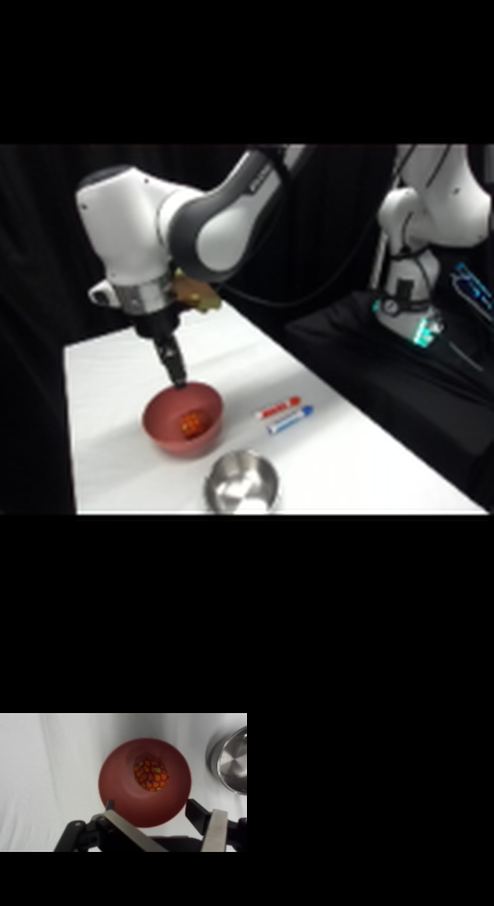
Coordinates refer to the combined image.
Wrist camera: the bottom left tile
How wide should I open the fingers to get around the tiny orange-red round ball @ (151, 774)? 6.5 cm
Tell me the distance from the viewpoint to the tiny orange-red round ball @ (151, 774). 29.5 cm
